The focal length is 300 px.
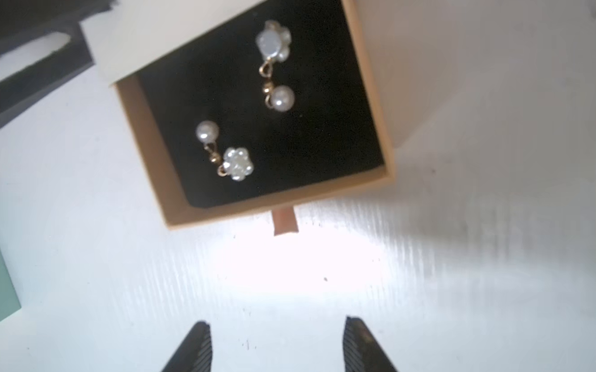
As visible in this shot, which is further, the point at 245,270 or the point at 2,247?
the point at 2,247

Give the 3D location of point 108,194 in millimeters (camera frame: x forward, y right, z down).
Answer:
(154, -104, 4)

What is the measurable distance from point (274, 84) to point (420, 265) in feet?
0.282

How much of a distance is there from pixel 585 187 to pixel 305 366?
12.9 centimetres

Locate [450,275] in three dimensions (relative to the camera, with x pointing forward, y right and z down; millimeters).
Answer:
(123, 57, 31)

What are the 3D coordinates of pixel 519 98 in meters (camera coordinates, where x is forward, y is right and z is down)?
(0.102, 0.069, -0.026)

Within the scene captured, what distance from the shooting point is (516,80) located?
3.96 inches

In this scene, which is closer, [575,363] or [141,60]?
[141,60]

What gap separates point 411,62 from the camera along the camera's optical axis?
4.14 inches

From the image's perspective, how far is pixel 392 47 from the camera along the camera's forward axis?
10.5cm

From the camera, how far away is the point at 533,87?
100 mm

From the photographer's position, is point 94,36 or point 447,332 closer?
point 94,36

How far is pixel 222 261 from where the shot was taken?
0.147 m

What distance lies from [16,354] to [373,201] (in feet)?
0.999

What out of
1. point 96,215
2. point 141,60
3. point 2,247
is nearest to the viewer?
point 141,60

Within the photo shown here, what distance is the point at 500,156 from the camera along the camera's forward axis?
4.24 inches

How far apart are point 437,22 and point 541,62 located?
0.032 metres

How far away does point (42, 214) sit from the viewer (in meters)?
0.171

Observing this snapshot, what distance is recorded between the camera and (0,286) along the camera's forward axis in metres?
0.206

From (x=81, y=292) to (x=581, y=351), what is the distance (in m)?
0.246

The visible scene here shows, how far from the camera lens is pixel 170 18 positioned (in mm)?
88

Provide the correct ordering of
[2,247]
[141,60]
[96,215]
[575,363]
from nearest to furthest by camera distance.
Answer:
[141,60] < [575,363] < [96,215] < [2,247]

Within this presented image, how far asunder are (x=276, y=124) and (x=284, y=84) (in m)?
0.013
